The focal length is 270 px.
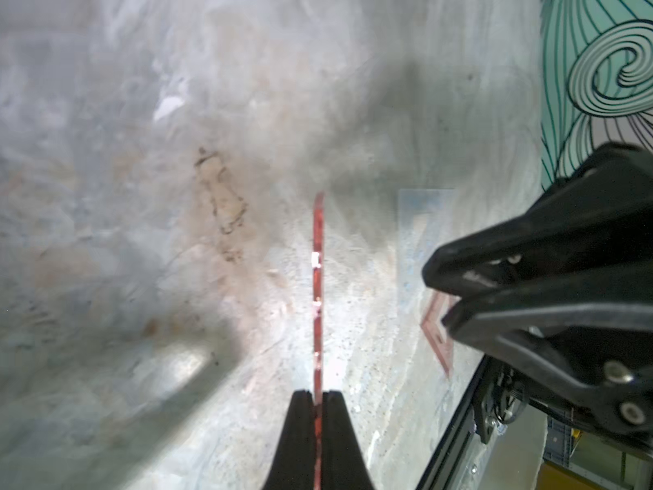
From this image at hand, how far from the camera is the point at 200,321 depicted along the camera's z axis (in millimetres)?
97

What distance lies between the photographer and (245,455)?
0.369ft

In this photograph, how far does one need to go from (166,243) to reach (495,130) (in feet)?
1.09

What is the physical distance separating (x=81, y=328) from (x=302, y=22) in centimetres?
13.5

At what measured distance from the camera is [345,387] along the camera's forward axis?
0.15m

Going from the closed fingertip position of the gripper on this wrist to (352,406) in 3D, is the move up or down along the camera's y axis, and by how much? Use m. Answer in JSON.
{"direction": "down", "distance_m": 0.037}

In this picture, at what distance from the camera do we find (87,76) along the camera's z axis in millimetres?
73

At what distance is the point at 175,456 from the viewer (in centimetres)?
9.3

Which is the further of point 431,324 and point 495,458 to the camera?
point 495,458

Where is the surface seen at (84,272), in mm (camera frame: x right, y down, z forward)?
(-68, 7, 74)

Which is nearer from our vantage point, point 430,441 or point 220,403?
point 220,403

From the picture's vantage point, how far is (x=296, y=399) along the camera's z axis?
0.09 metres

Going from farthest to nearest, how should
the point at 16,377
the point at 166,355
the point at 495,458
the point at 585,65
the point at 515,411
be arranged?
the point at 585,65, the point at 495,458, the point at 515,411, the point at 166,355, the point at 16,377

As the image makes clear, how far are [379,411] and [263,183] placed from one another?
0.16 meters

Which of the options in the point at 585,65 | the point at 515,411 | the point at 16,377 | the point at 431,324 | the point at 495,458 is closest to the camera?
the point at 16,377

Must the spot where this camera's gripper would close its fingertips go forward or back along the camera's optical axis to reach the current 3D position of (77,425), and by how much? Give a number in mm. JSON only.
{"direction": "back", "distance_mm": 20}

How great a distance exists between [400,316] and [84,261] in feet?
0.56

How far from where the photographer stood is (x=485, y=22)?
0.860 ft

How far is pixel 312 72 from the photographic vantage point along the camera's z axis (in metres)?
0.13

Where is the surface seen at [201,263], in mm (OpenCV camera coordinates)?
(-45, 6, 96)

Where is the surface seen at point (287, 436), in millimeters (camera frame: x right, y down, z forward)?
(-10, 47, 72)

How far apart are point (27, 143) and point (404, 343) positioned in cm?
20.4

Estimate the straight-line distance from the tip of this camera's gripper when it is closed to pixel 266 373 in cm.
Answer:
3.3

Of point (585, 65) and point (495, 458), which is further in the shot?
point (585, 65)

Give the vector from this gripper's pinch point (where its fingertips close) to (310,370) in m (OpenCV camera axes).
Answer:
(-0.005, 0.007, 0.041)

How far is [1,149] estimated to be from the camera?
0.206 ft

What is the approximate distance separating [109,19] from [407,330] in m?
0.21
